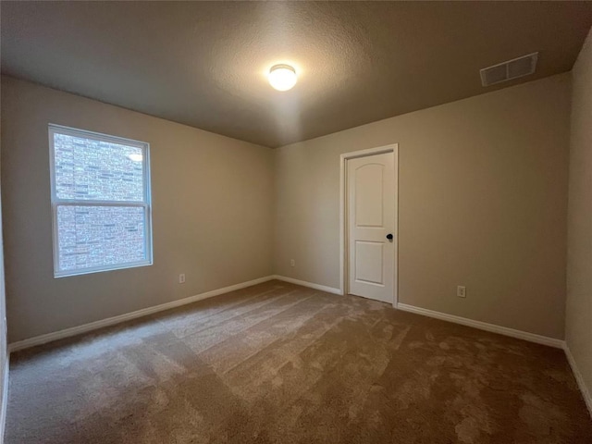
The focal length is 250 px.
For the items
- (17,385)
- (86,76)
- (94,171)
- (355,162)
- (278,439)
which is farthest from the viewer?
(355,162)

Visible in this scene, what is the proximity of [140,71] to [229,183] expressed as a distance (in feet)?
6.57

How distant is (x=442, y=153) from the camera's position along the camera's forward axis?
9.45 ft

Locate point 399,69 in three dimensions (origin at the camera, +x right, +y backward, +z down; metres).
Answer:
(0.90, -2.18, -1.33)

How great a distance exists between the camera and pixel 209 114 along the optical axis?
3102 millimetres

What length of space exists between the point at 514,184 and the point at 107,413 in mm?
3799

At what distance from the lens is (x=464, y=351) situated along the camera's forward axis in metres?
2.22

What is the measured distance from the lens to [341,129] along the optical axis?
3719 mm

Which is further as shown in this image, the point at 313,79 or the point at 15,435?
the point at 313,79

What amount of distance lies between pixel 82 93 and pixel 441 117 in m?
3.89

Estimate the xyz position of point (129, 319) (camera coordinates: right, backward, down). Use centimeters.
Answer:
(-196, -295, 115)

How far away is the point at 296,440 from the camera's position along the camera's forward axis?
136cm

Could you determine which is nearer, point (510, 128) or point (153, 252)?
point (510, 128)

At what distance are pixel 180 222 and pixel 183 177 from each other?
0.63 m

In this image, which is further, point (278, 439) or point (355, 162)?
point (355, 162)

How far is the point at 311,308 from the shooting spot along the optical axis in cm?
327

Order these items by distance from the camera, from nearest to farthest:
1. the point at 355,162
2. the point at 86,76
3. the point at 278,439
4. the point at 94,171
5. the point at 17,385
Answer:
1. the point at 278,439
2. the point at 17,385
3. the point at 86,76
4. the point at 94,171
5. the point at 355,162

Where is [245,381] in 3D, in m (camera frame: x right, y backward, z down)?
(-0.37, -1.85, 1.18)

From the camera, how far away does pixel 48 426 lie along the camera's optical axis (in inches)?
57.8

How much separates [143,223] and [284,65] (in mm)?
2521

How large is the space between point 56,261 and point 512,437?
390 cm

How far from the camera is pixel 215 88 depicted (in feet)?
8.13

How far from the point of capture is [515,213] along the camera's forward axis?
97.0 inches
